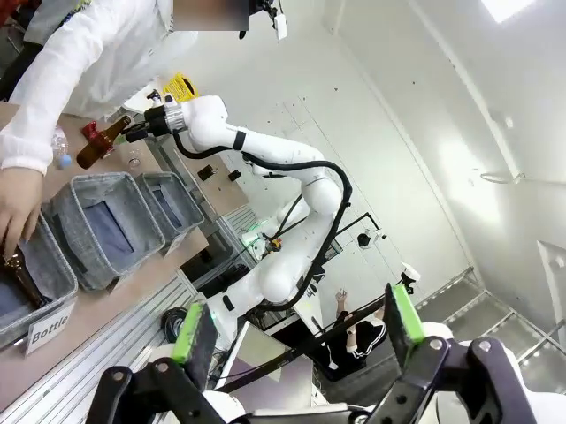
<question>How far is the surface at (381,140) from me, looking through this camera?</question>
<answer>322.7 centimeters</answer>
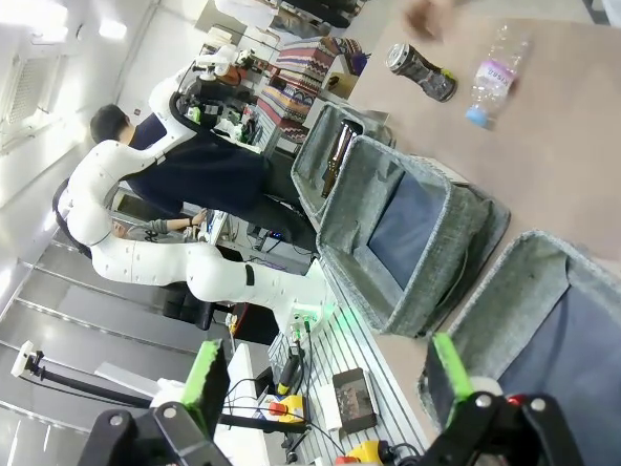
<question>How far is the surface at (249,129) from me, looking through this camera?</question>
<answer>251.7 centimeters</answer>
